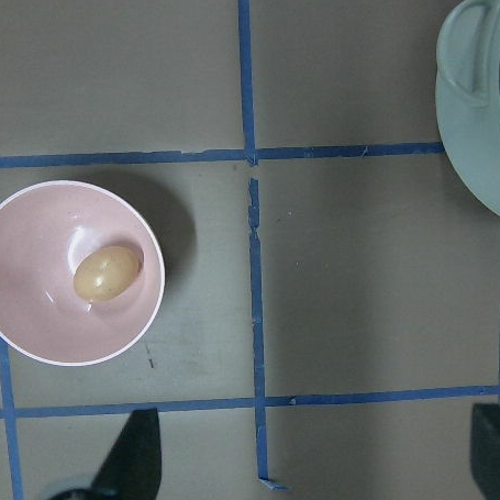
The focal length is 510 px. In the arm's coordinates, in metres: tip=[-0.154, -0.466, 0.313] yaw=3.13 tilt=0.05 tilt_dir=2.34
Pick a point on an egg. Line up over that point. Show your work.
Egg: pixel (107, 273)
Spot straight below the gripper: (274, 252)
Error right in the image ~ -0.143 m
Error up in the image ~ -0.008 m
Image right, in the arm's axes = (cos(yaw), sin(yaw)) = (cos(3.13), sin(3.13)) = (-1.000, 0.012)
Image up, in the arm's axes = (-sin(yaw), cos(yaw)) = (-0.012, -1.000)
Move = error right * image right + error up * image up = -0.143 * (-1.000, 0.012) + (-0.008) * (-0.012, -1.000) = (0.143, 0.006) m
Goal = tip + move = (-0.154, -0.466) + (0.143, 0.006) = (-0.011, -0.460) m
Length of the move = sqrt(0.143**2 + 0.006**2) = 0.143 m
Lined up before the move (within 0.02 m)? 0.143 >= 0.02, so no
